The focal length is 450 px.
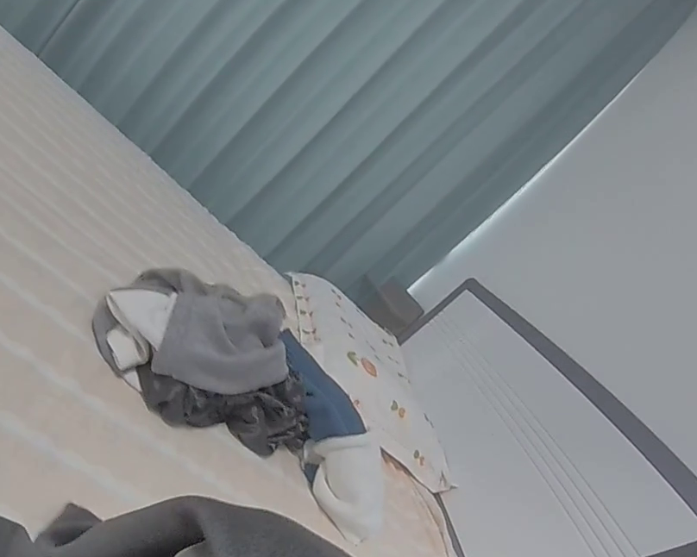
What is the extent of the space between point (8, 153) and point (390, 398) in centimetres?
86.1

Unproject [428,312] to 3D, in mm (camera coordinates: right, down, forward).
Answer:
(283, 117, 1610)

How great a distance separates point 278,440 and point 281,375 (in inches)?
4.02

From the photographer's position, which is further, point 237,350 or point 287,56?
point 287,56

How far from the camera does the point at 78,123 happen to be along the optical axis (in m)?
0.918

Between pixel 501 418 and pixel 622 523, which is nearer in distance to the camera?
pixel 622 523

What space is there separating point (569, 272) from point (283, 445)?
1.030m

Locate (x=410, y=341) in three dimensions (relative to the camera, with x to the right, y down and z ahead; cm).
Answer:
(21.2, 20.8, 154.1)

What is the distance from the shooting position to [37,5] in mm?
1289

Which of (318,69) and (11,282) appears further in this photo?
(318,69)

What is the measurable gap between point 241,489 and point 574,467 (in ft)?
2.240

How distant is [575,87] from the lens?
1.766 metres

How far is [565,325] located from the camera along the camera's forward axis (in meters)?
1.151

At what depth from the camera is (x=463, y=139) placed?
5.780 ft

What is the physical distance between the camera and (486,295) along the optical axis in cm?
145.6

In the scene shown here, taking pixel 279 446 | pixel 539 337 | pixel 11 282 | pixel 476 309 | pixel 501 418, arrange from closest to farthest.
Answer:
1. pixel 11 282
2. pixel 279 446
3. pixel 501 418
4. pixel 539 337
5. pixel 476 309

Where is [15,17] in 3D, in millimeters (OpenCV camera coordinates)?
(-1195, -1057, 1280)

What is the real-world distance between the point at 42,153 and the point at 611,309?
1.284 metres

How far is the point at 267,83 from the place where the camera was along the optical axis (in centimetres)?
156.0

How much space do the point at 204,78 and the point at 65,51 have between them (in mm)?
556

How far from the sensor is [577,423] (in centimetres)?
89.0

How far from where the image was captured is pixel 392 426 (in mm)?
937

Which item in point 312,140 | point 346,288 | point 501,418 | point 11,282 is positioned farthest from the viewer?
point 346,288
